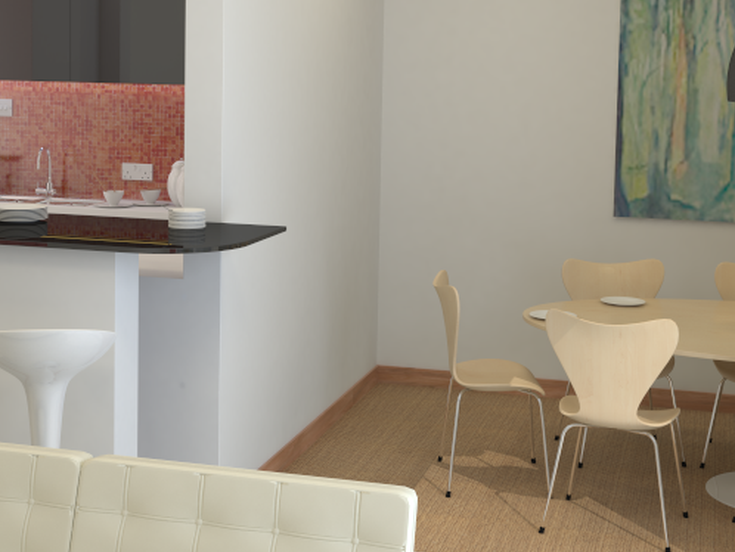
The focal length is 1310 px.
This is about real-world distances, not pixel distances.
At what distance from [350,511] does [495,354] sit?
4.60 meters

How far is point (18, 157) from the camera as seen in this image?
26.3 feet

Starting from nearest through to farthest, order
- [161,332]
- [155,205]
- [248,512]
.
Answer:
[248,512] → [161,332] → [155,205]

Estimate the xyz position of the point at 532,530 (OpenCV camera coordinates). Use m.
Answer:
(0.65, 1.01, 5.33)

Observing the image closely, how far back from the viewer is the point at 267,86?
5.48 meters

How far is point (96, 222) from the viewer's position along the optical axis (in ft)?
16.4

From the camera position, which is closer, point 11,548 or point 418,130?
point 11,548

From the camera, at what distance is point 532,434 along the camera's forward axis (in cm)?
615

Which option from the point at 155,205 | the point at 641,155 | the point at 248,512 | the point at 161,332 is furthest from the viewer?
the point at 155,205

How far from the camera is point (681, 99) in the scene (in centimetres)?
693

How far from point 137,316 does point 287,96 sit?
145 centimetres

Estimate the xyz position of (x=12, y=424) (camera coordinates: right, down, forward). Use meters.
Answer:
(-1.27, 0.53, 4.72)

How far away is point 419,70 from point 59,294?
10.7 ft

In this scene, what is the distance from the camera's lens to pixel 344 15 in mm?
6523

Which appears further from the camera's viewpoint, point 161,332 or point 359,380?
point 359,380

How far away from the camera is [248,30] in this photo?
17.1 ft

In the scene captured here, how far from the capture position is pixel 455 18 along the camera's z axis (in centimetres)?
719

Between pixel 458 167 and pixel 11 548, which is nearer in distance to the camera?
pixel 11 548

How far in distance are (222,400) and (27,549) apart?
216 cm

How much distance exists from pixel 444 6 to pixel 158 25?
162cm

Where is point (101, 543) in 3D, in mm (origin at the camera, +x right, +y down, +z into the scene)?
(-604, 603, 3021)

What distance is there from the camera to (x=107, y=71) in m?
7.40

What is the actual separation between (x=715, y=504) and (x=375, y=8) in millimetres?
3157
